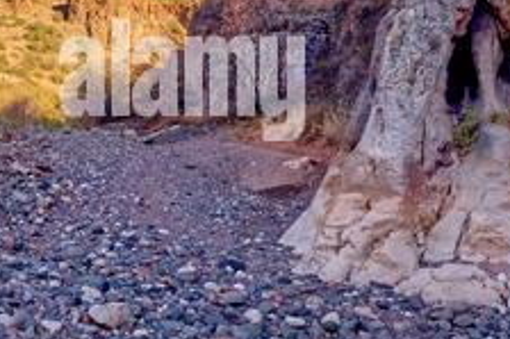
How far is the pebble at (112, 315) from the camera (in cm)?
309.8
